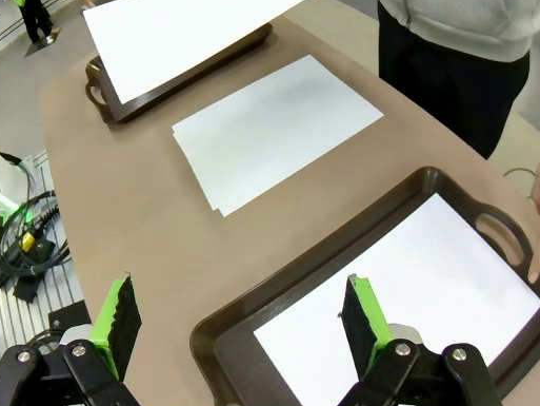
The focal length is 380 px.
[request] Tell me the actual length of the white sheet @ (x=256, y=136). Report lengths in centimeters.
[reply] 29.6 cm
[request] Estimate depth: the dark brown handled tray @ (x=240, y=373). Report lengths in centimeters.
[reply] 40.1 cm
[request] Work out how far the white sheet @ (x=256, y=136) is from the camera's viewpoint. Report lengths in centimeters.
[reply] 61.3 cm
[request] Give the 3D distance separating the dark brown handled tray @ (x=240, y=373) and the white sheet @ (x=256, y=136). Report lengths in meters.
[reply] 0.362 m
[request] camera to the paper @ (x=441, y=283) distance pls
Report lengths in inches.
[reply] 15.6 in
